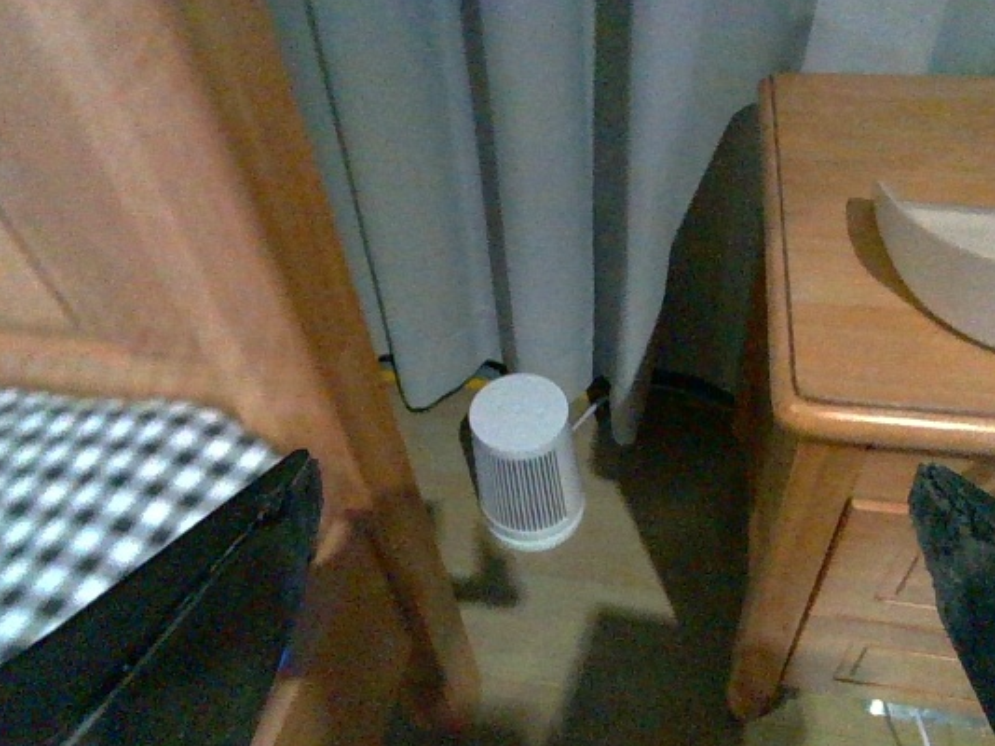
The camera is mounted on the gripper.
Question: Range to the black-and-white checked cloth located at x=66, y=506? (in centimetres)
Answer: 38.2 centimetres

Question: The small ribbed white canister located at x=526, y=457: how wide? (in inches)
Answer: 4.4 inches

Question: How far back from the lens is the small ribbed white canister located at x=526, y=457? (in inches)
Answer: 31.2 inches

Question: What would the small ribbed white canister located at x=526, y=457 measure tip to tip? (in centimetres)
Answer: 21.6 centimetres

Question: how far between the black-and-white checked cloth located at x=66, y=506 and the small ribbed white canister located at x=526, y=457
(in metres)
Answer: 0.470 metres

